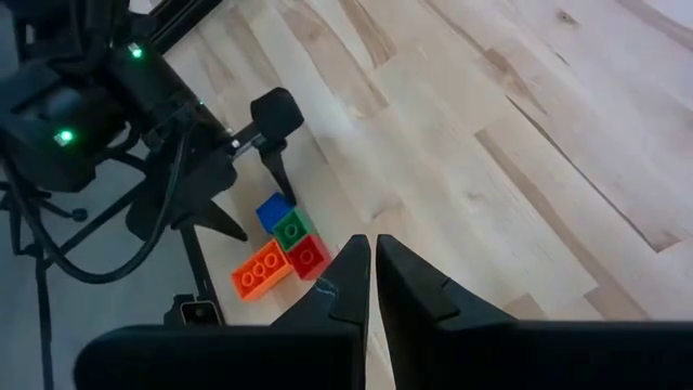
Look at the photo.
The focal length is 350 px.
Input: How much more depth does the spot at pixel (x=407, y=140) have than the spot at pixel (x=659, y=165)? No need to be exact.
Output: roughly 9 centimeters
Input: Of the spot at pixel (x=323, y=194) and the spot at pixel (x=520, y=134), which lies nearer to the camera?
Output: the spot at pixel (x=520, y=134)
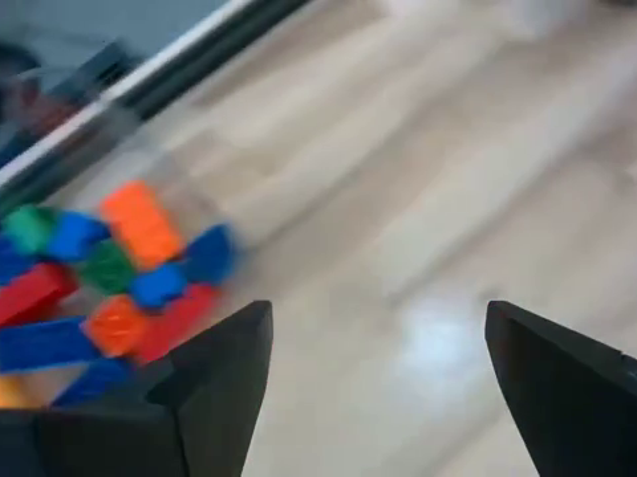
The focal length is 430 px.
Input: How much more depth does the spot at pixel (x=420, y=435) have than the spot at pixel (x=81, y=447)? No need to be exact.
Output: roughly 28 centimeters
